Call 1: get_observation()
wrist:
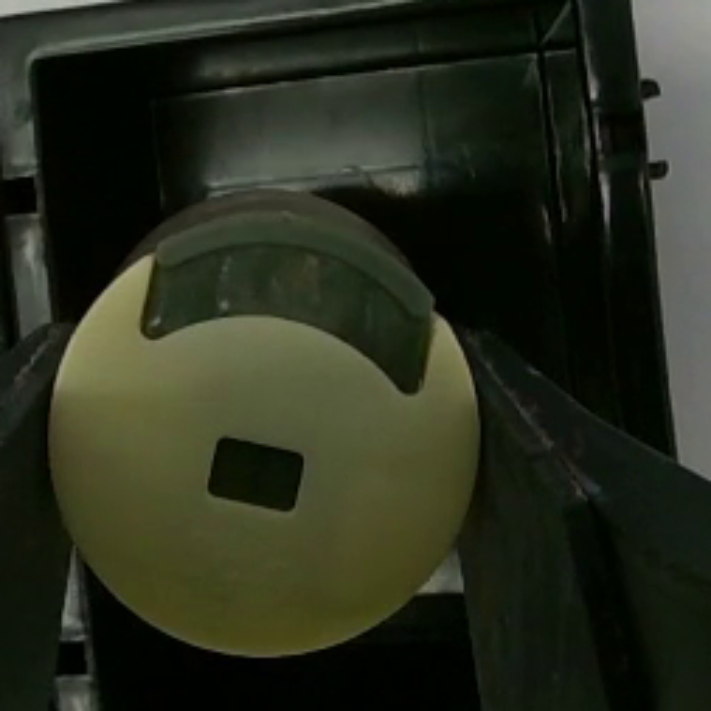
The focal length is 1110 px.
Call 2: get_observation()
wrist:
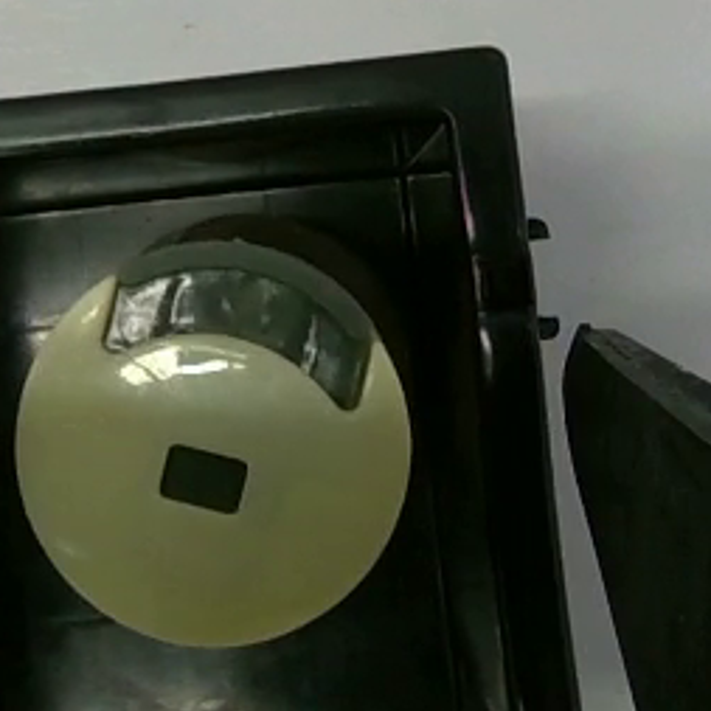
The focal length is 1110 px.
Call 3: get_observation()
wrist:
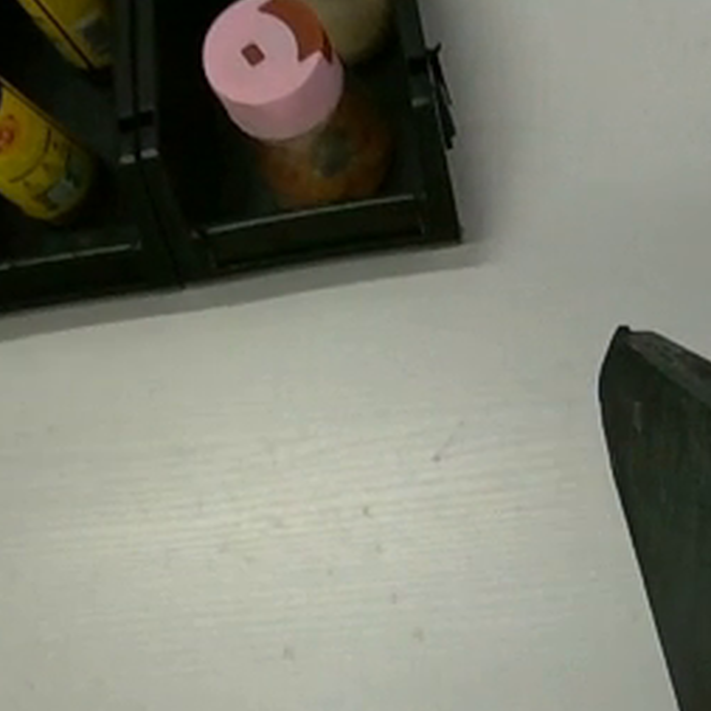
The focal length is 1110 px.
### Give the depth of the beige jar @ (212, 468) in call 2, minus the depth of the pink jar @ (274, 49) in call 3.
-11.2 in

